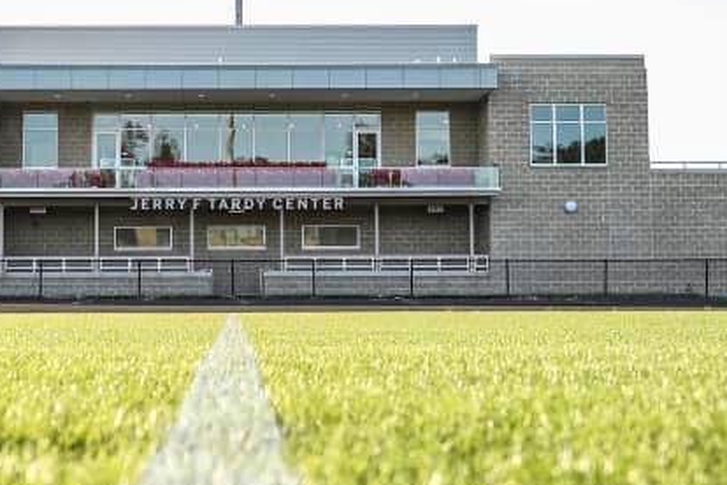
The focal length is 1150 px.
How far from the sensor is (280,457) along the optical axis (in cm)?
219

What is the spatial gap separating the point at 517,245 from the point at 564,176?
2.62m

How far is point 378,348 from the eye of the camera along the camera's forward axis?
6772mm

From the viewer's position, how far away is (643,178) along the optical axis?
1432 inches

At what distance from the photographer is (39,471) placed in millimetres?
1897

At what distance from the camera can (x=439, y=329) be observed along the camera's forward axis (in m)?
10.9

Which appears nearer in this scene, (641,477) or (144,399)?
(641,477)

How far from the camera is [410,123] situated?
124ft

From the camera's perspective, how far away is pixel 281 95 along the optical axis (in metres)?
36.1

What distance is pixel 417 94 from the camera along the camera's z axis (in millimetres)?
36392

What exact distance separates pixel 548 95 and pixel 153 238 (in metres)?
13.1

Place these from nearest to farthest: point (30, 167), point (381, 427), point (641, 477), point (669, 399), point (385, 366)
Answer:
point (641, 477), point (381, 427), point (669, 399), point (385, 366), point (30, 167)

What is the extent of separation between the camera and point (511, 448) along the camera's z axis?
2301 mm

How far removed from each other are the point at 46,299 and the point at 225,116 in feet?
39.0

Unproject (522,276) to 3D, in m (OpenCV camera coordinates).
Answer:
(4.74, 1.06, 35.43)

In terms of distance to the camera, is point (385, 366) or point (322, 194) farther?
point (322, 194)

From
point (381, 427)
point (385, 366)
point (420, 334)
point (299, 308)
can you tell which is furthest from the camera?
point (299, 308)

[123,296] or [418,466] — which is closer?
[418,466]

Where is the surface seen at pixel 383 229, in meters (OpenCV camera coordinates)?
(0.60, -0.40, 36.81)

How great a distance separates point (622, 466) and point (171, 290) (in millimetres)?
31432

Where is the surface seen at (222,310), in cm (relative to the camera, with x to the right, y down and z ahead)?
(-276, 131, 2226)

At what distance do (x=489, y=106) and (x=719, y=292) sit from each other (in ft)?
29.2

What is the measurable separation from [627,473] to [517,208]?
1345 inches
